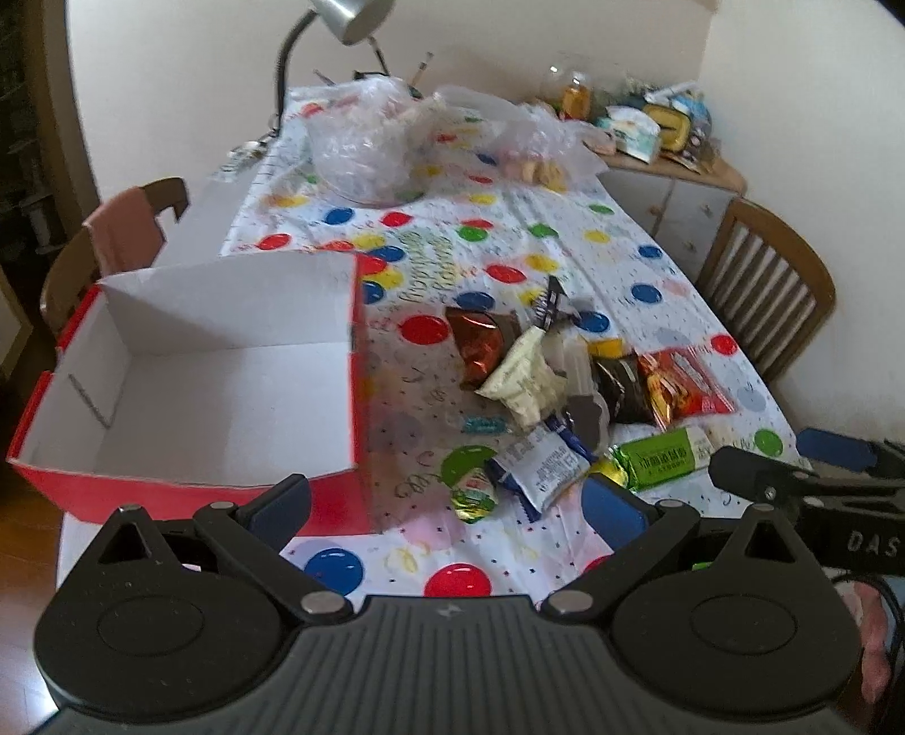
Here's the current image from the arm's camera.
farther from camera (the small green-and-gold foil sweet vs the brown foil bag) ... The brown foil bag.
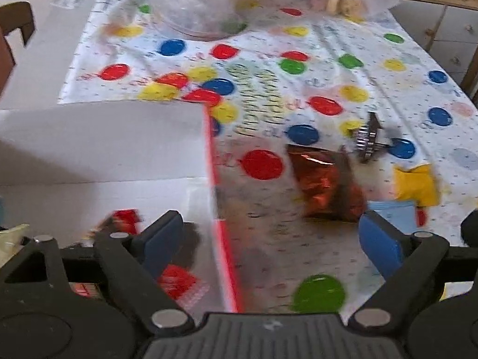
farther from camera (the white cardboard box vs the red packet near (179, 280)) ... The white cardboard box.
